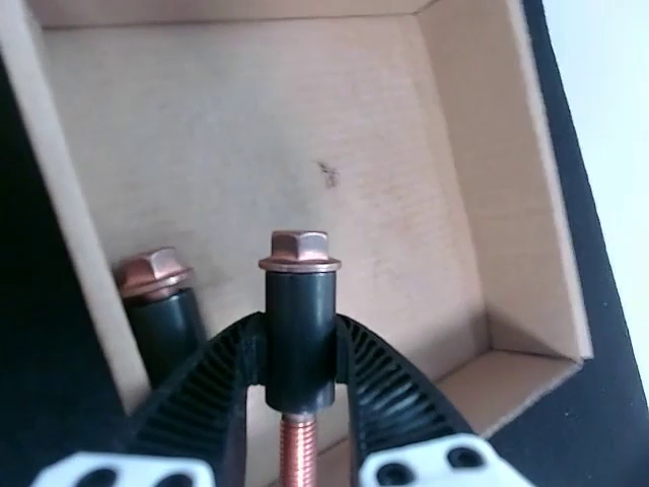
Where along the depth axis is the black sleeve near (299, 303), counting from the camera, in cm? -> 11.5 cm
Which of the surface at (531, 428) and the cardboard box near (254, 132) is the camera farther from? -> The surface at (531, 428)
Depth difference? the surface at (74, 35) vs. the surface at (360, 388). Give it in cm. -> 3.5 cm
Give me the depth of the surface at (617, 98). Give it in cm. -> 31.2 cm
